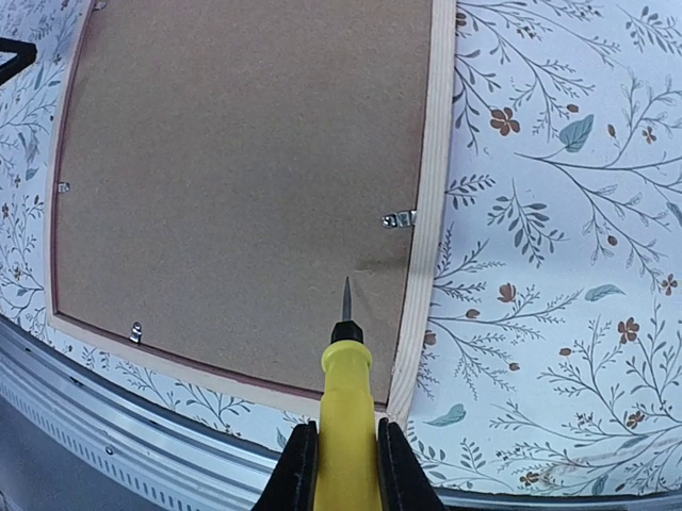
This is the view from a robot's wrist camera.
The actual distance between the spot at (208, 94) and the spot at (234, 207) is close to 3.2 inches.
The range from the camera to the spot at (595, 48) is 6.9 inches.
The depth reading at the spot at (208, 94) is 8.5 inches.
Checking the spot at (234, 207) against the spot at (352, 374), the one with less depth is the spot at (352, 374).
